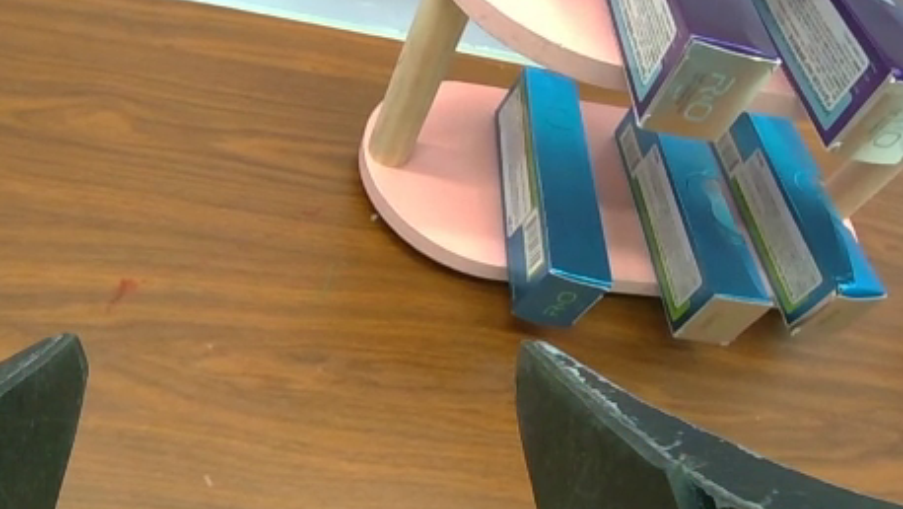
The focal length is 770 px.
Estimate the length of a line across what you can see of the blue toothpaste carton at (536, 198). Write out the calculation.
Physical size ≈ 5.8 cm
Opposite edges: (504, 202), (594, 192)
Apparent size = √((594 - 504)² + (202 - 192)²) = 91 px
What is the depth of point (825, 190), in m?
0.538
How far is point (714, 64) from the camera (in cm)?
30.6
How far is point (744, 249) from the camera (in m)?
0.480
